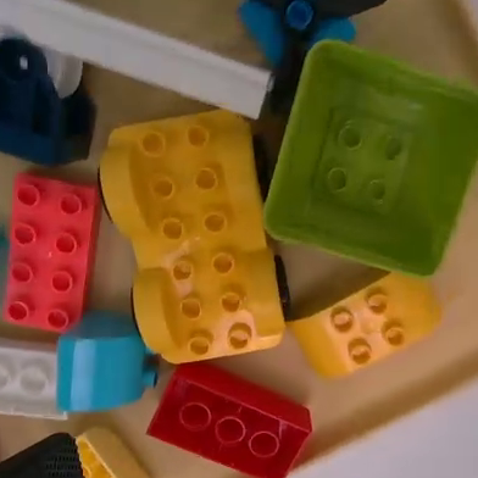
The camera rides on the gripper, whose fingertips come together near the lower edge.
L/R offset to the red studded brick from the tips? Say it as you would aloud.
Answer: Four inches left.
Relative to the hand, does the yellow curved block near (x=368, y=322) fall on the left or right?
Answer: Right.
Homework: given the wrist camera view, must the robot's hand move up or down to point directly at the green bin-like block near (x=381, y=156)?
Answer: Up.
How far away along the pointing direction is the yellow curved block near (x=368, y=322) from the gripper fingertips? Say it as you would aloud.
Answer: Four inches.
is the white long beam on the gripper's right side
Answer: No.
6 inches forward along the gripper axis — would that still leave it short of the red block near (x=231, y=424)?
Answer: No.
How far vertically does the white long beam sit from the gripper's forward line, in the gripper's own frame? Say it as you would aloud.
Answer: Three inches up.
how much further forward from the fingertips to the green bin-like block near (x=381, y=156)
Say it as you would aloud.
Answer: Four inches.
